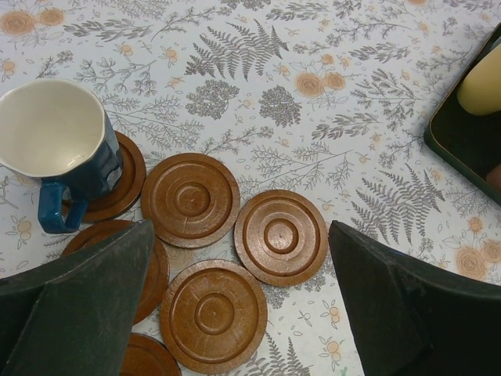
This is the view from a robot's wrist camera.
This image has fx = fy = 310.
Question: If I rotate the picture 90 degrees clockwise, is the gripper below or above the dark blue cup at (55, 141)?
Answer: below

Question: Cutting the print down the middle and keeping only the left piece, would you still have most of the dark blue cup at (55, 141)?
Answer: yes

